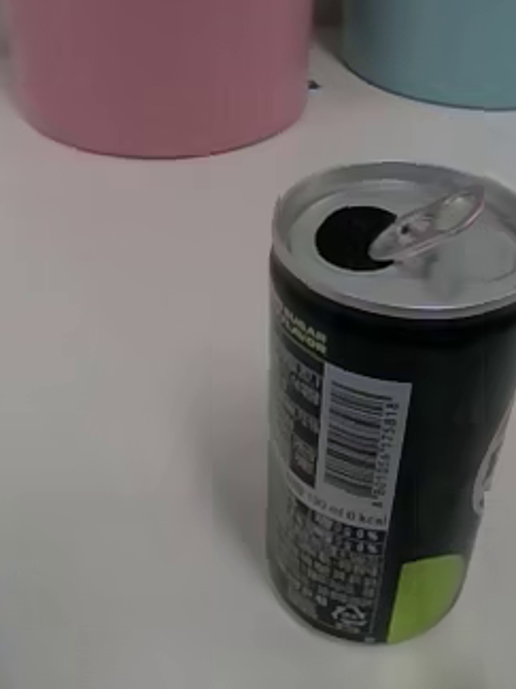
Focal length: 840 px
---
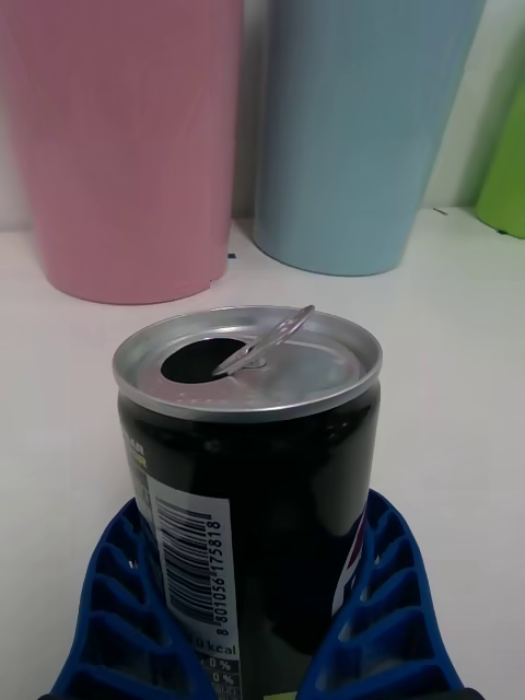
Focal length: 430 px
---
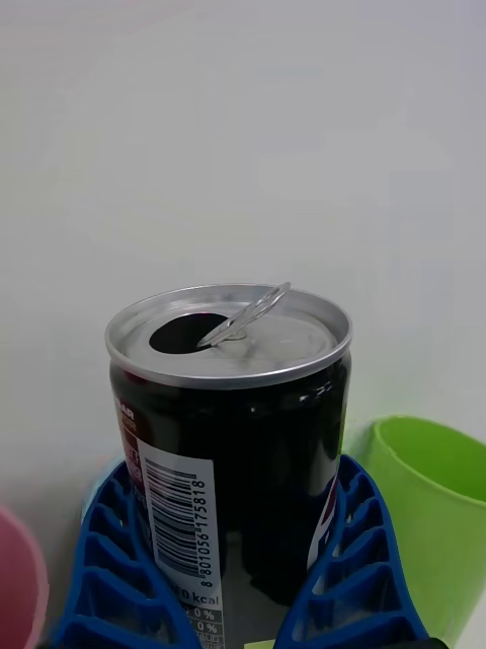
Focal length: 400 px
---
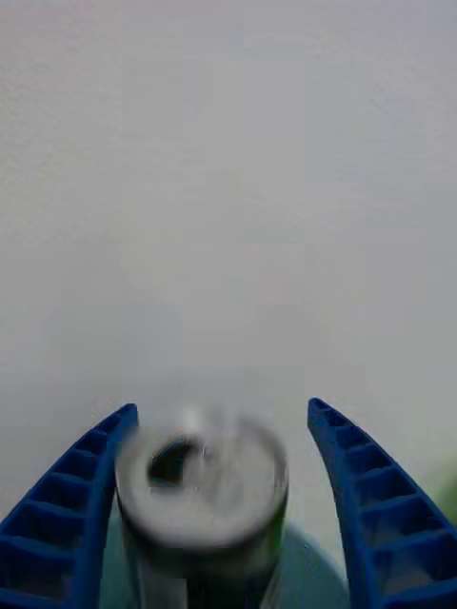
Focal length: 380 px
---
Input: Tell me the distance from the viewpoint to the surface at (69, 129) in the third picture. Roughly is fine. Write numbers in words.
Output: twenty-three centimetres
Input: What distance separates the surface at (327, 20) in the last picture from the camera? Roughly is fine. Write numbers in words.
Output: fifteen centimetres
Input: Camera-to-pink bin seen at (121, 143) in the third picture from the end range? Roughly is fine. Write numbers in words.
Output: twenty-four centimetres
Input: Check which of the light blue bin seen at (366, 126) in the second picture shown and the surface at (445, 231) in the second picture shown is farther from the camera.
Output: the surface at (445, 231) in the second picture shown
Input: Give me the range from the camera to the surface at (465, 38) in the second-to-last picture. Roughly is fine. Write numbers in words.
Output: thirty-five centimetres
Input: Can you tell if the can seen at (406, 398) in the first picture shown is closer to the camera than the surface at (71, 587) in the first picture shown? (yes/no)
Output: yes
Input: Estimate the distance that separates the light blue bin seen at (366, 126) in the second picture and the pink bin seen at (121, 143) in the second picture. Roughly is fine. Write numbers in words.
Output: seventeen centimetres
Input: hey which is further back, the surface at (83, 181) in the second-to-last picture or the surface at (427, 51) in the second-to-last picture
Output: the surface at (427, 51) in the second-to-last picture
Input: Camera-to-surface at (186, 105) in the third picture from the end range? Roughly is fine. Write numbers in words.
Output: twenty-five centimetres
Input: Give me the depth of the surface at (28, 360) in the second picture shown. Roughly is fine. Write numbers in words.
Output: twenty-five centimetres
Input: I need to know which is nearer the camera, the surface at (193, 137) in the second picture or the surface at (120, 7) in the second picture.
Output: the surface at (120, 7) in the second picture
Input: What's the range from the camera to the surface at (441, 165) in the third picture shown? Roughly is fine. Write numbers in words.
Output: thirty-nine centimetres
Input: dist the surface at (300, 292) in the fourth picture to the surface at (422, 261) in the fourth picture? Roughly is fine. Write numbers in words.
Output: seven centimetres
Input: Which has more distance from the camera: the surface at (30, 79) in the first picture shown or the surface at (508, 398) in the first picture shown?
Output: the surface at (30, 79) in the first picture shown
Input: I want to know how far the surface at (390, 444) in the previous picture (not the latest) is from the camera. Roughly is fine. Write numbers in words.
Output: forty-nine centimetres
